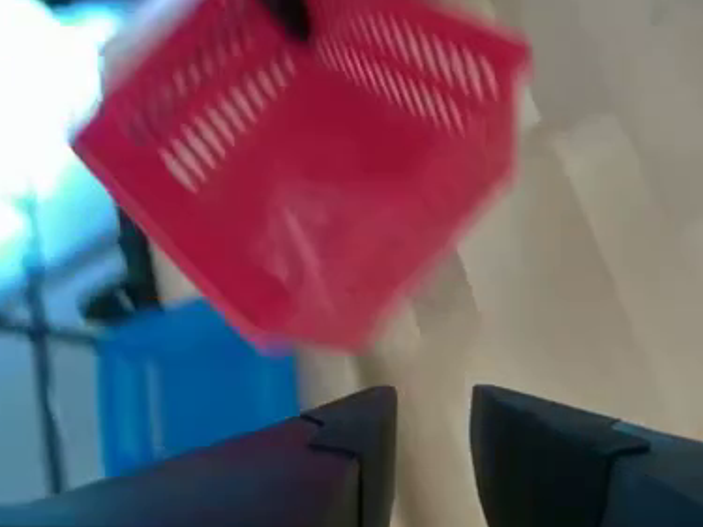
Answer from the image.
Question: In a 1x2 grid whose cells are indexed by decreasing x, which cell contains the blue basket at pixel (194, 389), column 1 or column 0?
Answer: Column 1.

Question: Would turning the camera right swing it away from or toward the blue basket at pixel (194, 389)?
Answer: Away from.

